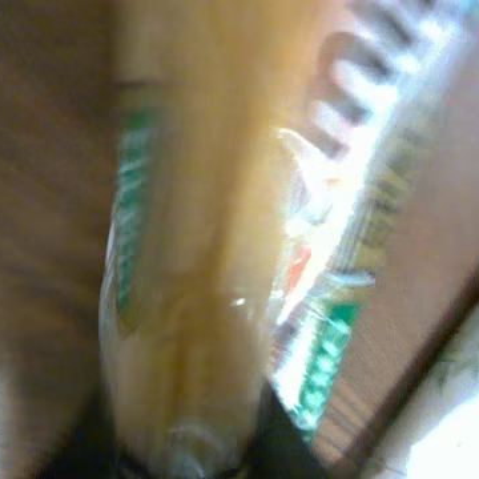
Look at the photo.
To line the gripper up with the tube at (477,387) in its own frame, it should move 16.3cm to the right and 10.2cm down.
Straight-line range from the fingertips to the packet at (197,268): 3.4cm.
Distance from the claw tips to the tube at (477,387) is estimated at 22.2cm.
